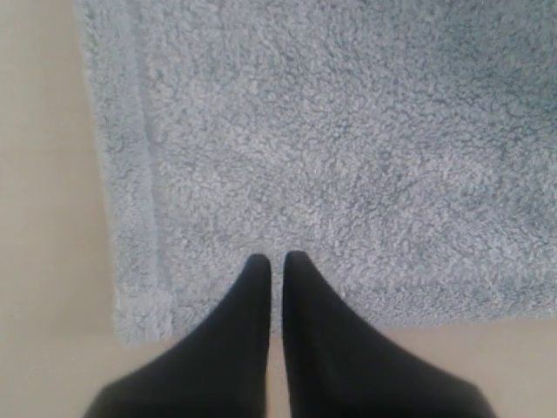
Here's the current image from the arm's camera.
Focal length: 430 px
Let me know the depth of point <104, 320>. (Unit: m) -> Roughly 0.17 m.
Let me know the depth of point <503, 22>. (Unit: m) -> Roughly 0.15 m.
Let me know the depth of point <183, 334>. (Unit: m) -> Roughly 0.17 m.
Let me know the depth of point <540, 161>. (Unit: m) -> Roughly 0.16 m.
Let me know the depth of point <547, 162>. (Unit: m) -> Roughly 0.16 m.
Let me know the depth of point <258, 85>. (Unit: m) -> Roughly 0.15 m.
